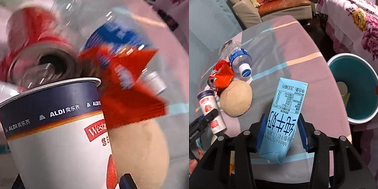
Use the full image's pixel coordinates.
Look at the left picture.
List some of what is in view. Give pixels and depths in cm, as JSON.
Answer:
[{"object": "white strawberry yogurt cup", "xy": [75, 178], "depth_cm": 8.1}, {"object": "red soda can", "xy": [41, 43], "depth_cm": 13.9}]

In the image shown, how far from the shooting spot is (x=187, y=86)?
321 millimetres

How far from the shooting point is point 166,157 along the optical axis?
16.8cm

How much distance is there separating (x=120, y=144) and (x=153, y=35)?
0.288 m

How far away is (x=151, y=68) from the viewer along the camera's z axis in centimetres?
30.4

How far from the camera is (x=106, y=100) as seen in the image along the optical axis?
0.143 m

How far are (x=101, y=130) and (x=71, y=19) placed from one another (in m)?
0.247

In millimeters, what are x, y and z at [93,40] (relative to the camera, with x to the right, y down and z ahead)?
(-1, -56, 213)

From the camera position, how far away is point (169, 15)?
78.8 centimetres

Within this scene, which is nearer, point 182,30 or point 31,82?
point 31,82

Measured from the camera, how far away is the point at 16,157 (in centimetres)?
8.7

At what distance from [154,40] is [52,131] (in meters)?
0.329

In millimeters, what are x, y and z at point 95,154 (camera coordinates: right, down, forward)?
(1, 26, 88)

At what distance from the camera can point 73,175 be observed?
0.081m

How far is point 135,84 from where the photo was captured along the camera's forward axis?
0.142 m

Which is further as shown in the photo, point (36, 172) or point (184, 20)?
point (184, 20)

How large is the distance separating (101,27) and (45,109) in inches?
6.06

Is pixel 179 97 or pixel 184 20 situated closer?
pixel 179 97
